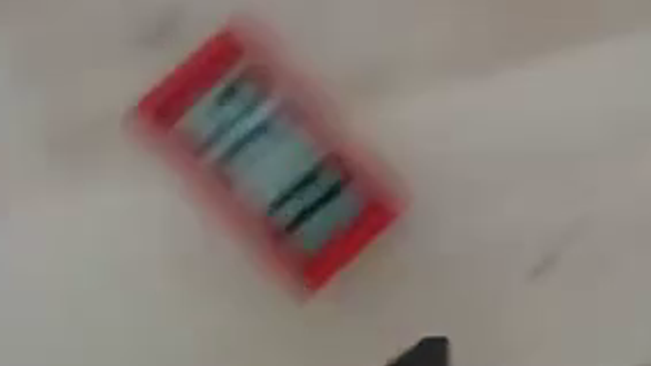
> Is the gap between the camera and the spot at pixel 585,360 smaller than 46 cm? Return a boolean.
True
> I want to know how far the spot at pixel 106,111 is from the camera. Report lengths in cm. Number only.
20.2
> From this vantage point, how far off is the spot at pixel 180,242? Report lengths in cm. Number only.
20.2
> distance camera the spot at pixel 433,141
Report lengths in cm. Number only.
20.0
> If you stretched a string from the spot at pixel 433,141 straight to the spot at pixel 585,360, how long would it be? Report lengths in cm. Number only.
7.5
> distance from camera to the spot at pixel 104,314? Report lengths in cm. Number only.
20.3
